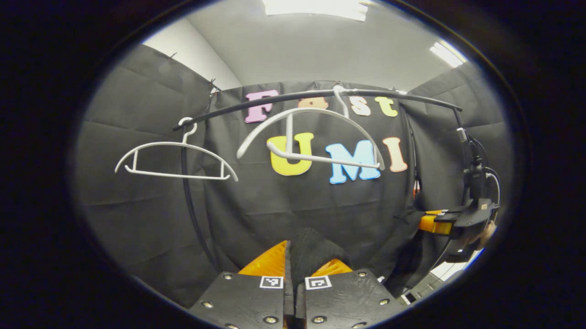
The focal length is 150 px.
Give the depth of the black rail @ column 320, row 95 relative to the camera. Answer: 11.6 in.
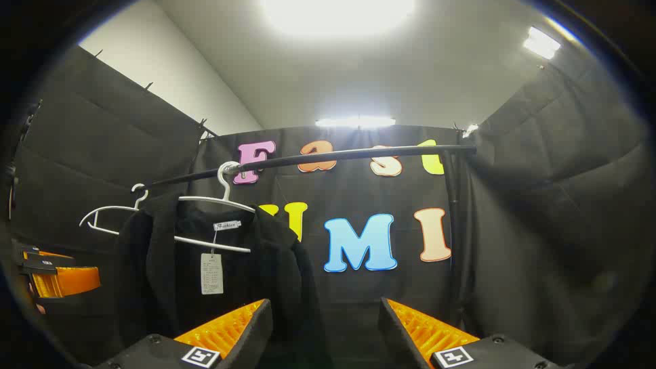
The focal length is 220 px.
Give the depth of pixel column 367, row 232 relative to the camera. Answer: 39.1 in.
